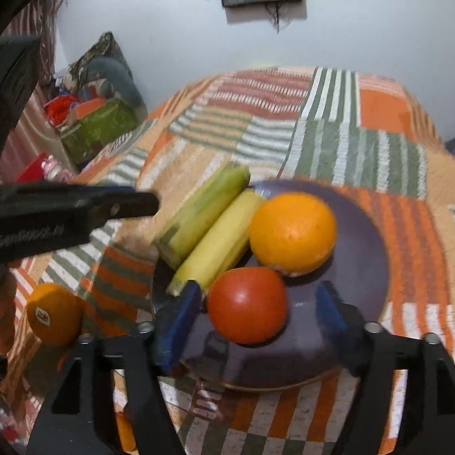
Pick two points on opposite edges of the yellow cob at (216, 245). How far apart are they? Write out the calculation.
Actual span ~ 3.3 cm
Edges: (203, 235), (237, 262)
Span in the image = sqrt((237 - 203)**2 + (262 - 235)**2) = 43 px
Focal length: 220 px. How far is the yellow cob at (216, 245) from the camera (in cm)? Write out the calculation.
Distance from the camera = focal length * actual span / span in the image = 220 * 3.3 / 43 = 16.9 cm
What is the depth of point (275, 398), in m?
0.104
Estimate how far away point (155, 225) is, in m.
0.219
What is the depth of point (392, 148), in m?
0.259
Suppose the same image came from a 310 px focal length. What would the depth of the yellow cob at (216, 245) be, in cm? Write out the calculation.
Distance from the camera = focal length * actual span / span in the image = 310 * 3.3 / 43 = 23.8 cm
